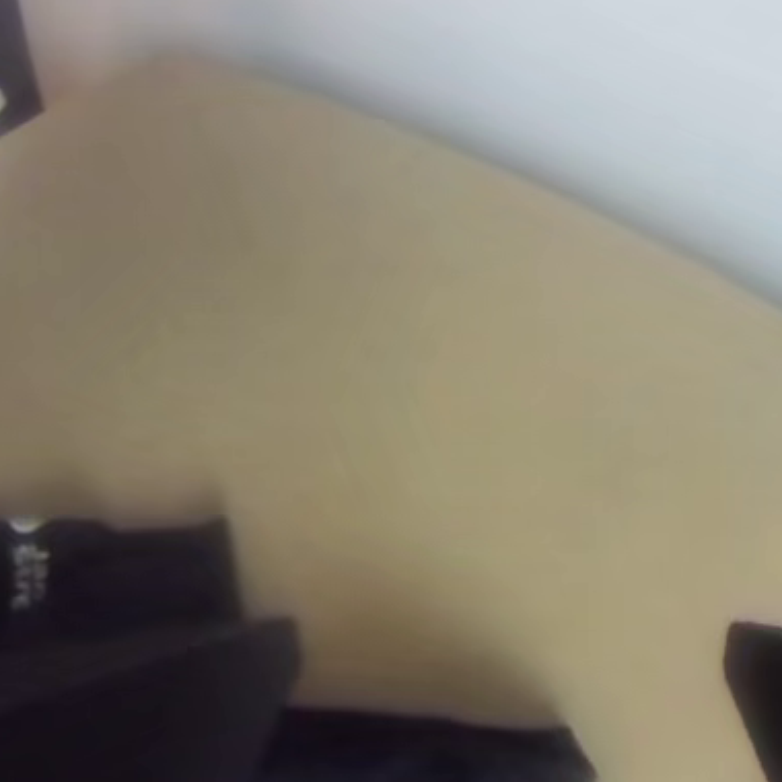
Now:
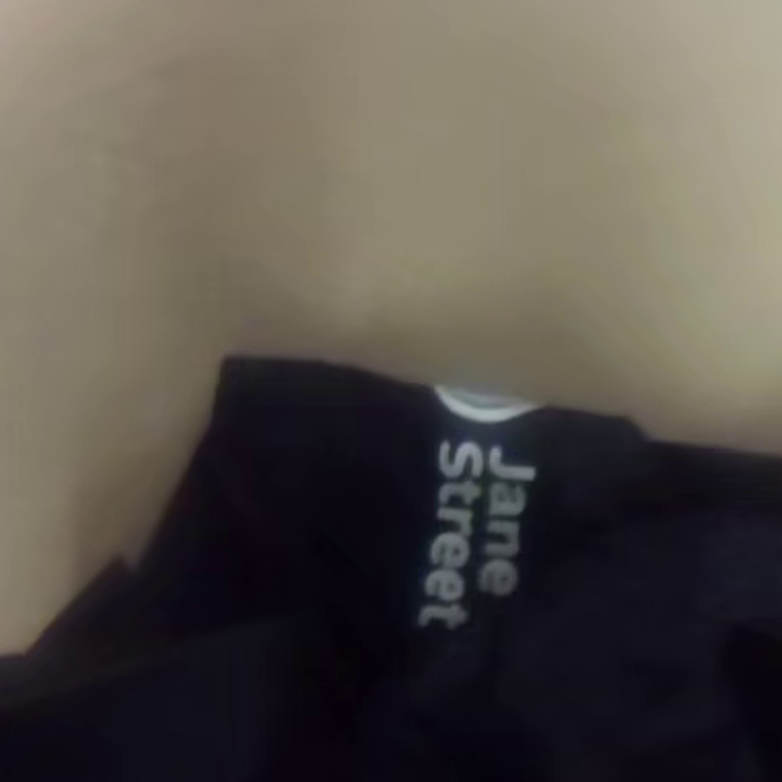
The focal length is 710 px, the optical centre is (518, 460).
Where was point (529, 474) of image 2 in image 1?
[46, 555]
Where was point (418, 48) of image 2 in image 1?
[30, 325]
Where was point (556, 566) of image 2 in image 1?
[45, 592]
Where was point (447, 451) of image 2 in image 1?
[15, 552]
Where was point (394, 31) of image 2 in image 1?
[20, 316]
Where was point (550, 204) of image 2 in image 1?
[80, 411]
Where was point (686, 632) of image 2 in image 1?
[94, 612]
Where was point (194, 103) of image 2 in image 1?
out of view
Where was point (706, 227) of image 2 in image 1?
[163, 403]
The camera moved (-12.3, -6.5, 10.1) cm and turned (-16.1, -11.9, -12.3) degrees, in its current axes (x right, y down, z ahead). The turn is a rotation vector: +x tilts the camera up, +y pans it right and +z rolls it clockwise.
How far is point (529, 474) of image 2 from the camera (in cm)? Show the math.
Match in image 1: (46, 555)
Lens distortion: too large to triangulate
Depth by eye ~ 13.8 cm
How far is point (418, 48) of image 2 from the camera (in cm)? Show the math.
Match in image 1: (30, 325)
Lens distortion: too large to triangulate
Depth by eye ~ 19.1 cm
